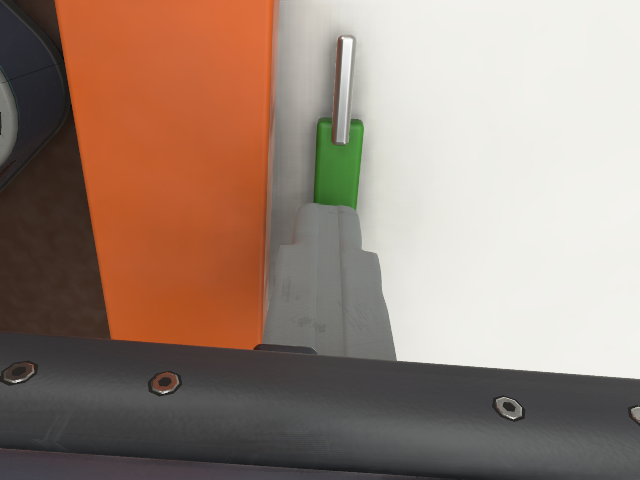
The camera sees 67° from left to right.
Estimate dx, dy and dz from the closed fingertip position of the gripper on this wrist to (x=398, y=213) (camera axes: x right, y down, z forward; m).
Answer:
(0.028, -0.007, 0.020)

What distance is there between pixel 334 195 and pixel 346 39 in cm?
5.3

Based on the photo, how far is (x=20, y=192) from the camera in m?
1.06

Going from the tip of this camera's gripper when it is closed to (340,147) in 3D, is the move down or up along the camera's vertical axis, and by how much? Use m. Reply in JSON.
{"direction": "up", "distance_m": 0.028}

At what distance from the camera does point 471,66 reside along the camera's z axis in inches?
6.21

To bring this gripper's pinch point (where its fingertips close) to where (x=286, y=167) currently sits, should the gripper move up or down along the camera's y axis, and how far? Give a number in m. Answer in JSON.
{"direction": "up", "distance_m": 0.023}

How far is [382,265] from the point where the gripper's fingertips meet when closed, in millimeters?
42

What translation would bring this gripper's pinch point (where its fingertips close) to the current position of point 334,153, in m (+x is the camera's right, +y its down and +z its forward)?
(0.003, -0.026, 0.001)

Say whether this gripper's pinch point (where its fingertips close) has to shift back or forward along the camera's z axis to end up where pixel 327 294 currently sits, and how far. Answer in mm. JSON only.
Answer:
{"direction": "back", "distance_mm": 49}

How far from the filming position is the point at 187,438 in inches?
2.43

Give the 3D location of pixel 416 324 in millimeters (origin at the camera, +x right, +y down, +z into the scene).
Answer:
(42, 37, 210)

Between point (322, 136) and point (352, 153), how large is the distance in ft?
0.04

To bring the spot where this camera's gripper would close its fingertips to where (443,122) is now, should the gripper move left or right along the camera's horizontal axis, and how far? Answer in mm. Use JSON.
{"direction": "right", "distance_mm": 41}

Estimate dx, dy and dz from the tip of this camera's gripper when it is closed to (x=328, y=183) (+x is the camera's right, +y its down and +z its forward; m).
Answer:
(0.001, -0.017, 0.006)

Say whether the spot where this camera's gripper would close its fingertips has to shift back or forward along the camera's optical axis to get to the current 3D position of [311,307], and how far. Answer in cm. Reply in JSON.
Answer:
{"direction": "back", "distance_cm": 5.6}

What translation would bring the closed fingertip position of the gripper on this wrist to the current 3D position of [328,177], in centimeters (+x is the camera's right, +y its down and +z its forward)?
(0.1, -1.9, 0.5)

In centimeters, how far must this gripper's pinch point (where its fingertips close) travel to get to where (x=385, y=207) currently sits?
3.1

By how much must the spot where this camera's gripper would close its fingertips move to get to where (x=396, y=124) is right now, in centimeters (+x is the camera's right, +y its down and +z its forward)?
(2.5, -3.7, 0.4)

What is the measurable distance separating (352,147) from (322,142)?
0.41 inches

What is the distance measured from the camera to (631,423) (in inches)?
2.77
